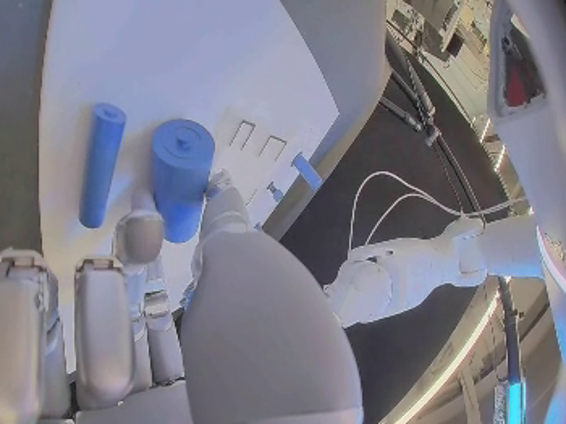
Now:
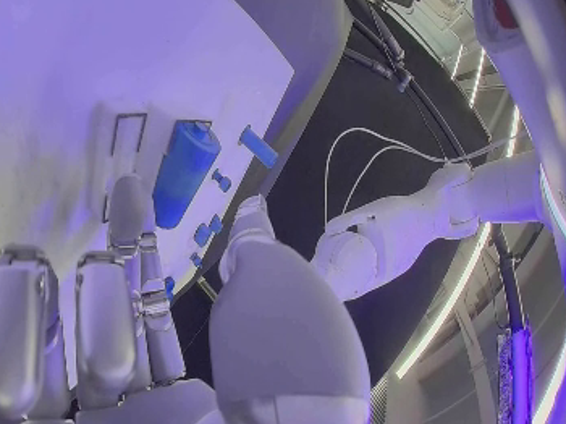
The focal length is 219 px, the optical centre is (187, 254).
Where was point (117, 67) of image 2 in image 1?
[247, 86]
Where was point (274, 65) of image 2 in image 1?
[327, 106]
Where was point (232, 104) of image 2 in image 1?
[295, 131]
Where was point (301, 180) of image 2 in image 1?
[329, 211]
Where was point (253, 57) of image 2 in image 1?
[315, 98]
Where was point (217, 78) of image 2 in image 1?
[292, 110]
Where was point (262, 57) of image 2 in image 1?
[321, 99]
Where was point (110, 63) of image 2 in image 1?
[244, 82]
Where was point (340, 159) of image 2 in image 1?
[367, 198]
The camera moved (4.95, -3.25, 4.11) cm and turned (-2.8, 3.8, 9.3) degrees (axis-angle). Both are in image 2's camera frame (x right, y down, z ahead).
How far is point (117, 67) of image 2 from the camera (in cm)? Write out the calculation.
In image 1: (247, 86)
Lens distortion: too large to triangulate
Depth ≈ 8.6 cm
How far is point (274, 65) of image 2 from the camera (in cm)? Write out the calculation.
In image 1: (327, 106)
Lens distortion: too large to triangulate
Depth ≈ 19.9 cm
